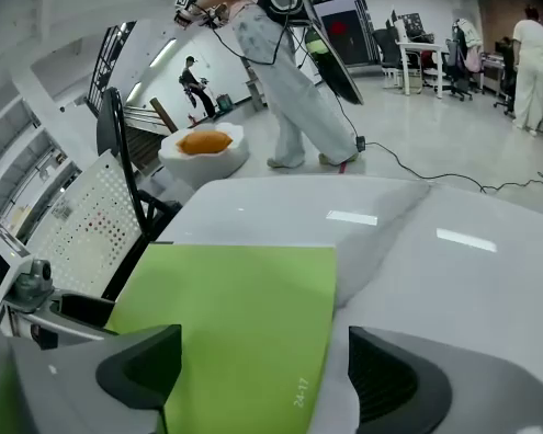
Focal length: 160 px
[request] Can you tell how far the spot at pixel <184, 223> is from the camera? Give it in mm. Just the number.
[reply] 264
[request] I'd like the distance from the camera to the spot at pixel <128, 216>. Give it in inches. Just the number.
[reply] 13.4
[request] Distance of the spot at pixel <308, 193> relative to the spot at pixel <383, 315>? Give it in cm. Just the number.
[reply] 14.9
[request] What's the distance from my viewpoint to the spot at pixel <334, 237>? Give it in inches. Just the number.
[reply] 5.8
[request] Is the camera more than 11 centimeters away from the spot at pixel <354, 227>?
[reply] Yes.
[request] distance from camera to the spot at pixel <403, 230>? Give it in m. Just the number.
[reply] 0.126
